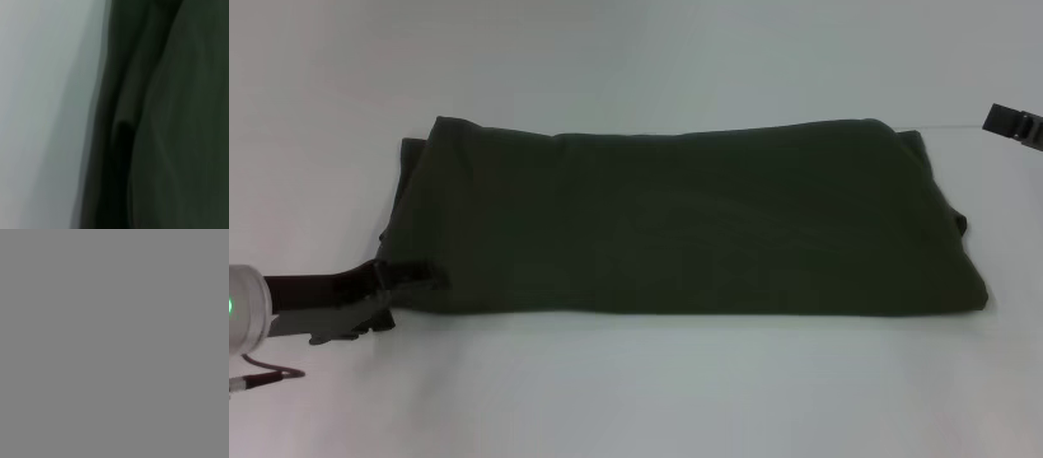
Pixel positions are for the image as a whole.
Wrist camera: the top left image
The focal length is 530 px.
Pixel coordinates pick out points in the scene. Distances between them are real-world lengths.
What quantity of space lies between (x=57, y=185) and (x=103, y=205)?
20mm

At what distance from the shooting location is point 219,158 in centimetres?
25.6

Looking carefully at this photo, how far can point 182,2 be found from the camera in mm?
269

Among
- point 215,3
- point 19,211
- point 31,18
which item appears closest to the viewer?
point 19,211

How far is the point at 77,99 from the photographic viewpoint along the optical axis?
232mm

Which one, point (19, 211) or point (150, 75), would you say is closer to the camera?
point (19, 211)

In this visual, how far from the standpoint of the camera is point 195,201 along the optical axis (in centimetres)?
23.6

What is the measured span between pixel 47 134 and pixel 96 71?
46mm

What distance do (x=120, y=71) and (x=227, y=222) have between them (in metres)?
0.085

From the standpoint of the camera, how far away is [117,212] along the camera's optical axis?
0.690 feet

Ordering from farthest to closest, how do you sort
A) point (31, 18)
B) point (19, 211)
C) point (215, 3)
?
point (215, 3) → point (31, 18) → point (19, 211)

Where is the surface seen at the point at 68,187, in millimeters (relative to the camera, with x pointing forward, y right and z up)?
(212, -18, -29)

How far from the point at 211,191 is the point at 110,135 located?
2.22 inches

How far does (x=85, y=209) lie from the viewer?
209 millimetres

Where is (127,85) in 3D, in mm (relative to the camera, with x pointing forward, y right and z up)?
(239, 6, 13)

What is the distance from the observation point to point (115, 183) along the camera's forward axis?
21.6 centimetres

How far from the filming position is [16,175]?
0.198 m

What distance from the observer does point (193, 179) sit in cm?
24.0

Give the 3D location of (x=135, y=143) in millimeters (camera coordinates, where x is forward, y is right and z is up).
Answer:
(225, 9, -12)

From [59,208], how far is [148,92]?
0.225ft

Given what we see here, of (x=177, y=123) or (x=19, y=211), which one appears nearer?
(x=19, y=211)

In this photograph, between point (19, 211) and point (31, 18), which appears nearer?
point (19, 211)

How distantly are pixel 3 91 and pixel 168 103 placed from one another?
0.077 m
